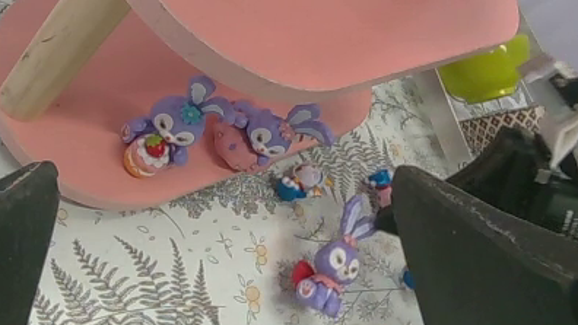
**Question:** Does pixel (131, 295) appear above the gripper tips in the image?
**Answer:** No.

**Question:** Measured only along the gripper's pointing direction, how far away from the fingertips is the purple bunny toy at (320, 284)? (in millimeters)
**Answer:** The purple bunny toy at (320, 284): 92 millimeters.

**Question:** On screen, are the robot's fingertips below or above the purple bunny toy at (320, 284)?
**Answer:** In the photo, the robot's fingertips are above the purple bunny toy at (320, 284).

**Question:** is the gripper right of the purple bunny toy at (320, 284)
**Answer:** No.

